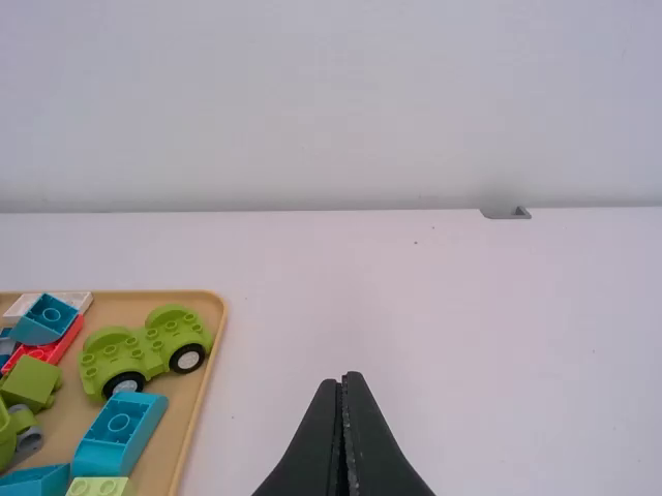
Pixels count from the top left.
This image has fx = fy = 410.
Pixel (328,425) and pixel (495,347): which of them is farther from the lens?
pixel (495,347)

please estimate depth for pixel (8,345)
I need it in inches. Round it.
13 in

Need depth of pixel (272,91) from the camera. I need it in inches. Round it.
20 in

Now determine: pixel (318,147) or pixel (163,261), which is farther from the camera?
pixel (318,147)

Looking at this photo, what's the depth of pixel (204,138) (inches)? Round it.
21 in

How far from pixel (204,138) is pixel (495,347) (inches)? Round it.
17 in

Pixel (272,91) is how far from pixel (163,261) (inches)? Round it.
10 in

